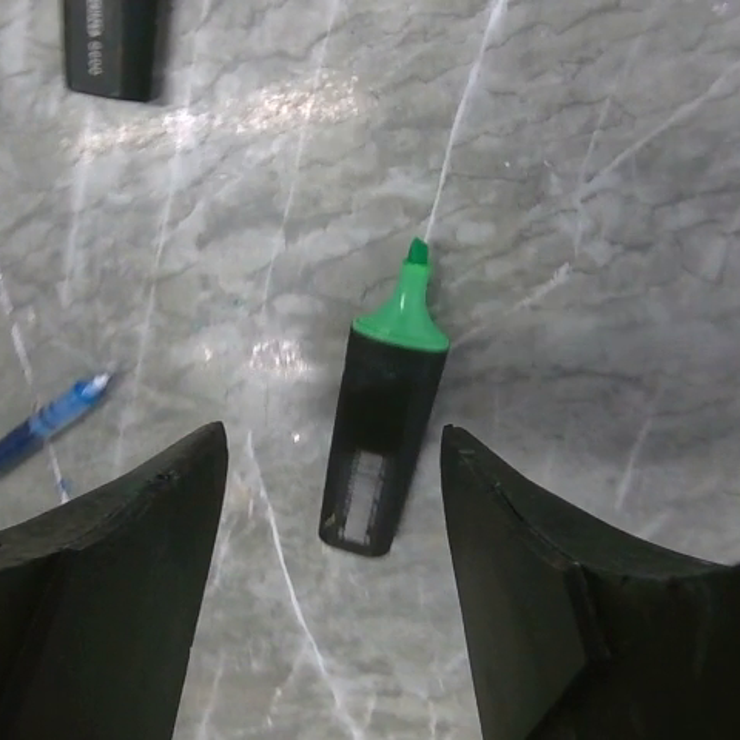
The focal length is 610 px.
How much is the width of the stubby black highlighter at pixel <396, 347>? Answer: 2.6 centimetres
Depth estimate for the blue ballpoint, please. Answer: 20.0 centimetres
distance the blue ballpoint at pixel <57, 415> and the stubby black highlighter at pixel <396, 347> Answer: 11.8 centimetres
